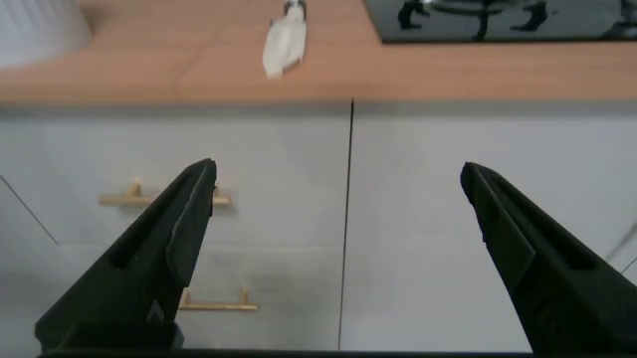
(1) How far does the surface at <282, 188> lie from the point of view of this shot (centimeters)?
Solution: About 41.3 centimeters
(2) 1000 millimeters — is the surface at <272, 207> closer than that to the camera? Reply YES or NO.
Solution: YES
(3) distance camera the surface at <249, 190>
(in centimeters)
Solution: About 41.4 centimeters
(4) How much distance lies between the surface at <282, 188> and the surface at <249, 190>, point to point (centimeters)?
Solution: About 4.2 centimeters
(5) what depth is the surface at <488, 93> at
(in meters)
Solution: About 0.297 meters
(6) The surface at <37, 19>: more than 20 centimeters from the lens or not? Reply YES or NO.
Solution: YES
